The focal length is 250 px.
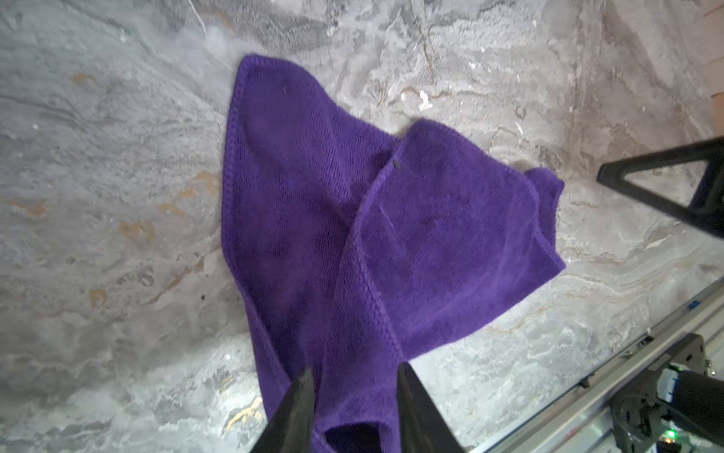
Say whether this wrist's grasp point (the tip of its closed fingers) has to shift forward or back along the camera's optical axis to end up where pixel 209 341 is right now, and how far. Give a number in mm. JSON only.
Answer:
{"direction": "forward", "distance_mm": 47}

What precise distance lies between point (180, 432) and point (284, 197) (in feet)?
0.430

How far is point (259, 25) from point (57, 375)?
0.200m

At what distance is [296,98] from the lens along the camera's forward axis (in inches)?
5.88

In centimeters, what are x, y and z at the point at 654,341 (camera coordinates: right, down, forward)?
(36.3, 12.1, 30.6)

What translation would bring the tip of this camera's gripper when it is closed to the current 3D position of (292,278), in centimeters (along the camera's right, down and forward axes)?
(-3.4, -2.7, 4.9)

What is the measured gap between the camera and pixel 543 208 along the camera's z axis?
231mm

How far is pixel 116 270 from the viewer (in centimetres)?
12.7

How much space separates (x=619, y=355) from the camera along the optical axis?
0.283 meters

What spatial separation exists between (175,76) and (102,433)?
0.174 metres

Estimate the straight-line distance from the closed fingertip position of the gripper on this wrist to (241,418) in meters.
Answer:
0.096

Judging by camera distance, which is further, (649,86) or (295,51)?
(649,86)

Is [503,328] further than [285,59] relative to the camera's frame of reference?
Yes

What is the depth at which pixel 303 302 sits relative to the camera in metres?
0.140

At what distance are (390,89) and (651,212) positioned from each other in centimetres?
36.8

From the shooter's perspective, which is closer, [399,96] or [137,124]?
[137,124]

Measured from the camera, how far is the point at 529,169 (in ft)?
0.764

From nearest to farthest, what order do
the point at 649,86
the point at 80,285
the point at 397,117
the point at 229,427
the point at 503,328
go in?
1. the point at 80,285
2. the point at 229,427
3. the point at 397,117
4. the point at 503,328
5. the point at 649,86

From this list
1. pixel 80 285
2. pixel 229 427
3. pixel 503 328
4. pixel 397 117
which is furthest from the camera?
pixel 503 328

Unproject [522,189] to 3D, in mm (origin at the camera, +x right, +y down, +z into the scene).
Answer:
(127, -31, 191)

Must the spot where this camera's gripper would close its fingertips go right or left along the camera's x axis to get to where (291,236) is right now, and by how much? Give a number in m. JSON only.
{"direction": "left", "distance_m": 0.036}

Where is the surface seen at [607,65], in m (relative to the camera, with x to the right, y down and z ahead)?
(0.280, -0.173, 0.281)

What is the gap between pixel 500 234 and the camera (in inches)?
6.95

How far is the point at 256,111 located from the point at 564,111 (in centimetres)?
29.2

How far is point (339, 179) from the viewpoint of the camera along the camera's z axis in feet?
0.481

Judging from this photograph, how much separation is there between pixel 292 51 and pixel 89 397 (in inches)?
8.11

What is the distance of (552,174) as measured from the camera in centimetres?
23.5
